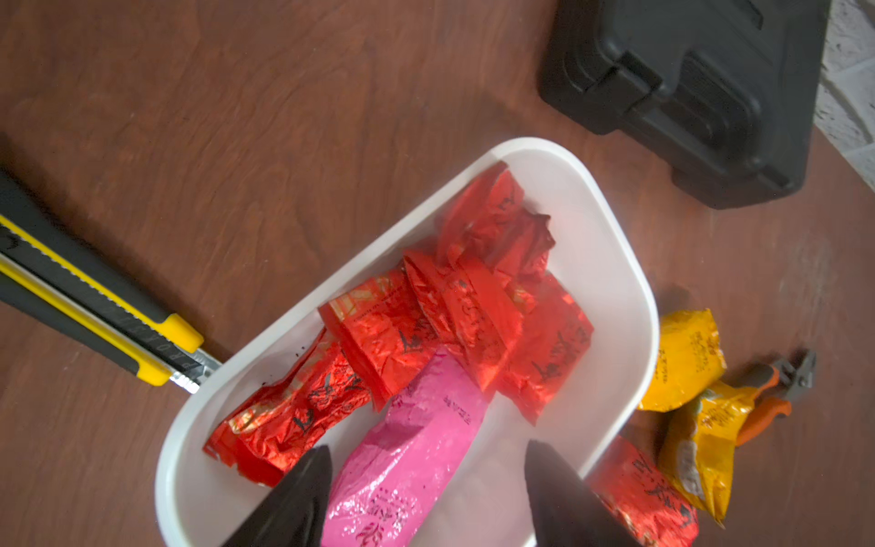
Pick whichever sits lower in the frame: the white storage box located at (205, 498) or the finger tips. The white storage box located at (205, 498) is lower in the frame.
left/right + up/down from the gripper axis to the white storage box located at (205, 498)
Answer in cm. The in-plane displacement from the gripper axis to the white storage box located at (205, 498) amounts to 9.6 centimetres to the left and 4.8 centimetres down.
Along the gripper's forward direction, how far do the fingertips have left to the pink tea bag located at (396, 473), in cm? It's 3.9 centimetres.
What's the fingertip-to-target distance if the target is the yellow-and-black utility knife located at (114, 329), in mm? Around 167 millimetres to the yellow-and-black utility knife located at (114, 329).
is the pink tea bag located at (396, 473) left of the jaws Yes.
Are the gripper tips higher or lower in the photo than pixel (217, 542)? In the photo, the gripper tips appear higher than pixel (217, 542).
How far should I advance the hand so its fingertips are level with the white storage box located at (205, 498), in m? The white storage box located at (205, 498) is 0.014 metres ahead.
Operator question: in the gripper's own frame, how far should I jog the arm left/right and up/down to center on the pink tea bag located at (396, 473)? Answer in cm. The in-plane displacement from the gripper axis to the pink tea bag located at (396, 473) amounts to 1.9 centimetres to the left and 7.2 centimetres down.
